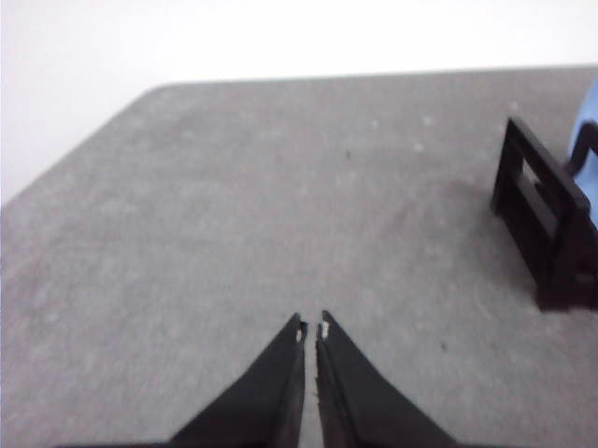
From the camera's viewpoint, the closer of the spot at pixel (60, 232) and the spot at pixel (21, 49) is the spot at pixel (60, 232).
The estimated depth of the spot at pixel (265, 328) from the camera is 28 cm.
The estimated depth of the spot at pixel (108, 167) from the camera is 49 cm.
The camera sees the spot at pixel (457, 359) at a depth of 25 cm.
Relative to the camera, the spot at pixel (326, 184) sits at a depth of 42 cm.
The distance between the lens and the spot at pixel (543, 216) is 28 cm.
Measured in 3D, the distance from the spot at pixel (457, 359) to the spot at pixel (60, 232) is 35 cm.
